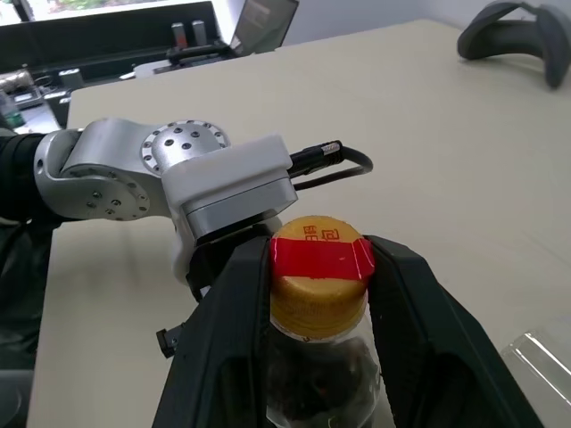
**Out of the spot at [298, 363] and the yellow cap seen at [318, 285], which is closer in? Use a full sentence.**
Comparing how far the spot at [298, 363] and the yellow cap seen at [318, 285] are from the camera, the nearer is the yellow cap seen at [318, 285].

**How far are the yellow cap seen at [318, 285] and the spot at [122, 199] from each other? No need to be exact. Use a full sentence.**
The distance from the yellow cap seen at [318, 285] to the spot at [122, 199] is 18 cm.

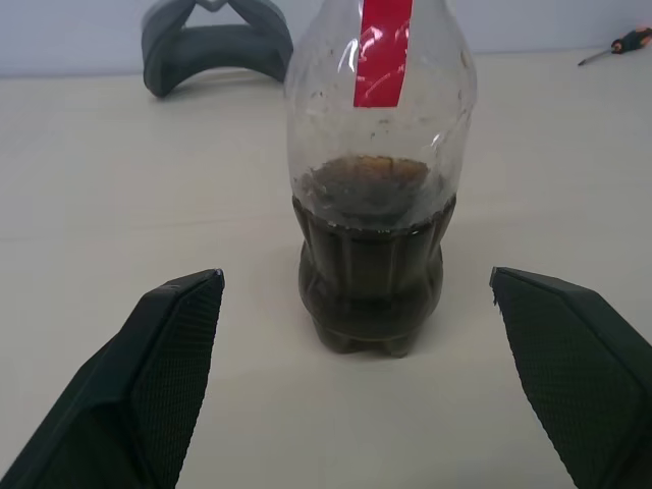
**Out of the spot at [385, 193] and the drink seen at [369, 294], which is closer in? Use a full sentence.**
Comparing how far the spot at [385, 193] and the drink seen at [369, 294] are from the camera, the nearer is the spot at [385, 193].

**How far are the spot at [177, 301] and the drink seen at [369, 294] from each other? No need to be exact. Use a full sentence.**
The distance from the spot at [177, 301] to the drink seen at [369, 294] is 9 cm.

